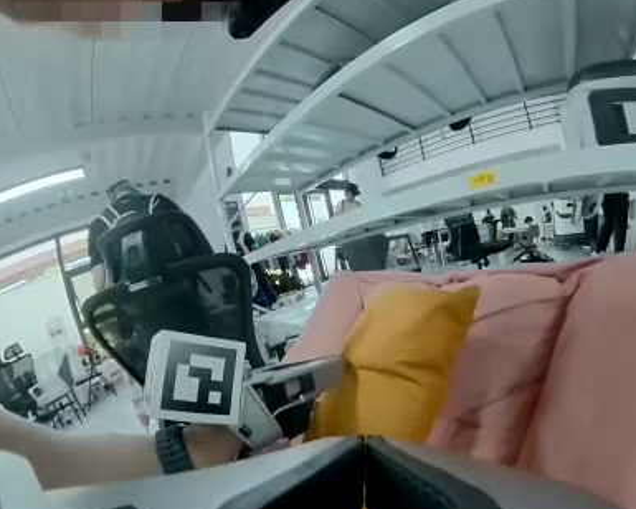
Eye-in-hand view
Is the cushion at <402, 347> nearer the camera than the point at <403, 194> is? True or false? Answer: true
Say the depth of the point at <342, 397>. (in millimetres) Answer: 242 millimetres
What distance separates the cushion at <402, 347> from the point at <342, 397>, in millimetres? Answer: 88 millimetres
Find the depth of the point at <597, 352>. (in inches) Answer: 5.2 inches
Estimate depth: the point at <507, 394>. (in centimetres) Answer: 22.2 centimetres
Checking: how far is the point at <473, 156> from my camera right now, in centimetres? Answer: 471.7 centimetres
